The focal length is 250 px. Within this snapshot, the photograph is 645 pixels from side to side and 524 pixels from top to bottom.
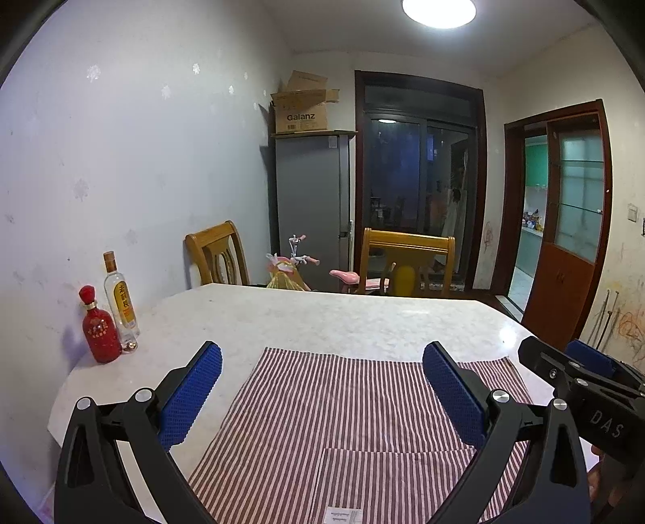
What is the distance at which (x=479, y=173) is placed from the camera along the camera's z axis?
224.6 centimetres

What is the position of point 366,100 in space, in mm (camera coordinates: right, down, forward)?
(502, -1930, 2258)

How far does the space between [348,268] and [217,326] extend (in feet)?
5.090

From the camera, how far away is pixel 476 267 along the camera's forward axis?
102.12 inches

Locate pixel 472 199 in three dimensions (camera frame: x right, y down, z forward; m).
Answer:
(1.783, -0.862, 2.447)

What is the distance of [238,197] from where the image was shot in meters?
1.443

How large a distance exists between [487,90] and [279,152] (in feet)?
8.466

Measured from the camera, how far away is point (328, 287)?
2.057 meters

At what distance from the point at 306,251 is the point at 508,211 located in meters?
2.404

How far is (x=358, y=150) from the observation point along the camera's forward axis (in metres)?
2.374

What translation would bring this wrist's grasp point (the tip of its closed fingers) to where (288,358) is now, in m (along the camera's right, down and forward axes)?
(-0.076, 0.161, 0.412)

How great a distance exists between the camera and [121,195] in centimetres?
57.9

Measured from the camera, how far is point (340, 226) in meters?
1.939

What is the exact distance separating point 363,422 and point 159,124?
111.8 cm

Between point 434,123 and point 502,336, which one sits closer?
point 502,336

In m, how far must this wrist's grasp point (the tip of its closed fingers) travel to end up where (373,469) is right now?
0.306

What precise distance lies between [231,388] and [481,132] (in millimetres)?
3161

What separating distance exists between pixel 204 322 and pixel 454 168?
2975 millimetres

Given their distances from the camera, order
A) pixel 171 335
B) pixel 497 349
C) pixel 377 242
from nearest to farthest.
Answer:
1. pixel 497 349
2. pixel 171 335
3. pixel 377 242

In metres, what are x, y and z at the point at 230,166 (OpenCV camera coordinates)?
(-0.530, -0.622, 1.294)

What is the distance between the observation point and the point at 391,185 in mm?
2623

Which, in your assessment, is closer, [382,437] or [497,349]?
[382,437]

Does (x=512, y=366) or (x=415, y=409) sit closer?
(x=415, y=409)

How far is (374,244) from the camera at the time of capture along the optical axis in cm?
103.4

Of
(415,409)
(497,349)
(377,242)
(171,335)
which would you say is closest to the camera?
(415,409)

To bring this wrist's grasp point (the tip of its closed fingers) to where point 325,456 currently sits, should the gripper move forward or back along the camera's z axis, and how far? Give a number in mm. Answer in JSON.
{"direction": "forward", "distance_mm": 173}

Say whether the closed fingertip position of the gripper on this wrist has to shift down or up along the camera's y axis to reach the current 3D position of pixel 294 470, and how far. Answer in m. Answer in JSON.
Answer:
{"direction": "down", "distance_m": 0.256}
